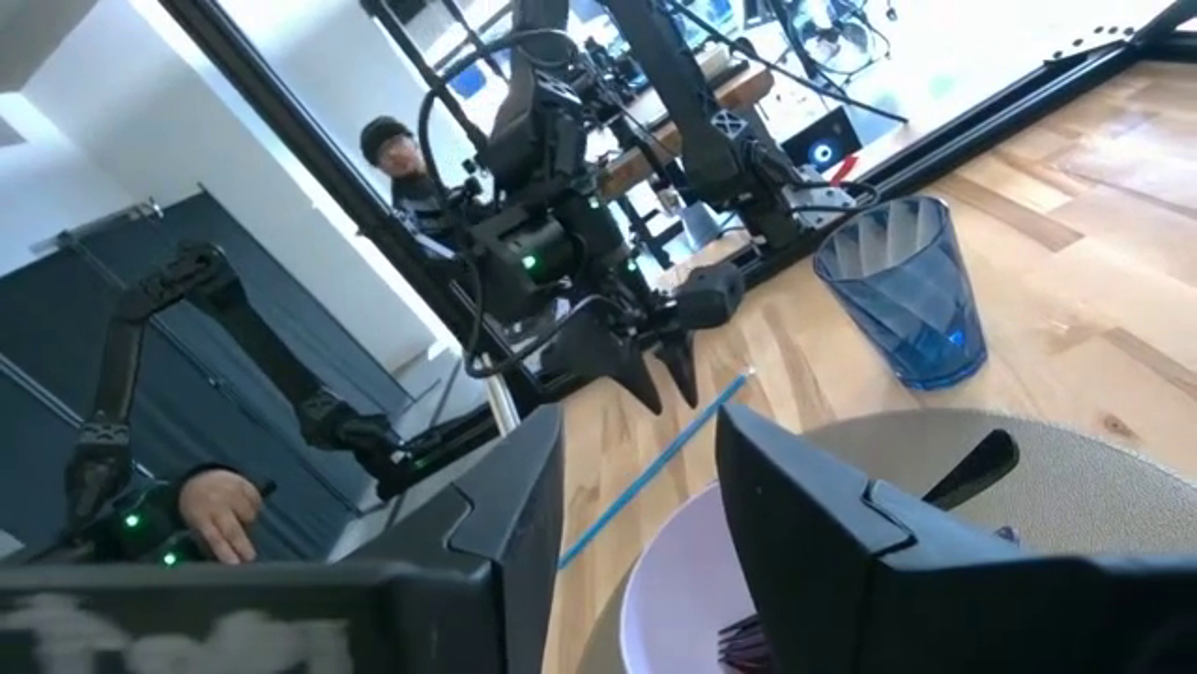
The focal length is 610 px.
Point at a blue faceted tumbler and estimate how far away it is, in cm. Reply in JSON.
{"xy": [891, 272], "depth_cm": 37.1}
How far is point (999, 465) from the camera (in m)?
0.235
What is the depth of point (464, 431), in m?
0.832
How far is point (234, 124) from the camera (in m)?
3.377
